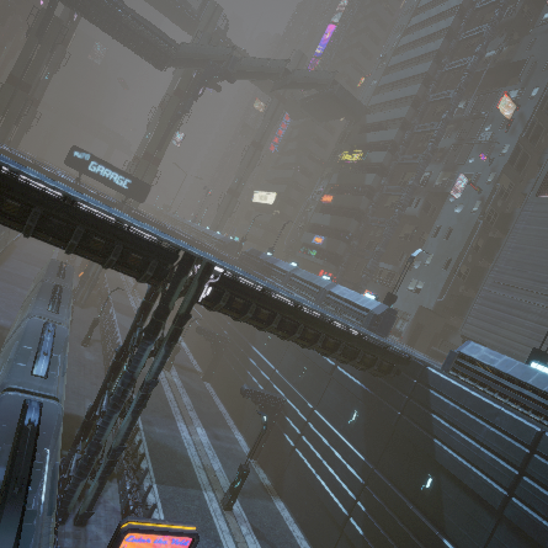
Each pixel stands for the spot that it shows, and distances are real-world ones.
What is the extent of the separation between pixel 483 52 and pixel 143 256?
150ft

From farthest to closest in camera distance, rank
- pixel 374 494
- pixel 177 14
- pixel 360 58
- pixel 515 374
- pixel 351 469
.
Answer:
pixel 360 58 > pixel 177 14 > pixel 351 469 > pixel 374 494 > pixel 515 374

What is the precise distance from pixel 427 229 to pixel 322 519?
108ft

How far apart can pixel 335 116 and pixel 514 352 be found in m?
44.7

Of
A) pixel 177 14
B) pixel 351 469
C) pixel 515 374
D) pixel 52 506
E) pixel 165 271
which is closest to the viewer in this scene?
pixel 52 506

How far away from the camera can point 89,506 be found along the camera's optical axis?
1589cm

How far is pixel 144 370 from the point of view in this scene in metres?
34.5

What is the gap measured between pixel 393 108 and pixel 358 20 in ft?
119

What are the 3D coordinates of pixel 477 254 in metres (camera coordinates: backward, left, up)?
(-37.79, -19.51, 1.87)

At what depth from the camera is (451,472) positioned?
1727 centimetres

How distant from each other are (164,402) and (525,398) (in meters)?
23.9

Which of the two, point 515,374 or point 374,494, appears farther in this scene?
point 374,494

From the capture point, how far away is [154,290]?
17.6 m

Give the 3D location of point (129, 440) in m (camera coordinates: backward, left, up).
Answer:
(-22.82, 8.36, -9.67)

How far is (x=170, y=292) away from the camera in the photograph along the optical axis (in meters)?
15.4

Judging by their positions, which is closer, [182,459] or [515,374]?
[515,374]

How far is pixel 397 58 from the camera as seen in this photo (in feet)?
176

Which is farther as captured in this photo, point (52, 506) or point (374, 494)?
point (374, 494)

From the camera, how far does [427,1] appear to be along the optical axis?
5318cm

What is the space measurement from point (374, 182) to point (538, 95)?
56.9ft

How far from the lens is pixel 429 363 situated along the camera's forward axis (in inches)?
812

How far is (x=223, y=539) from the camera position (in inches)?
751

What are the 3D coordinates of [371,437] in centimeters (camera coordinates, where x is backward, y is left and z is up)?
(-2157, -535, -901)
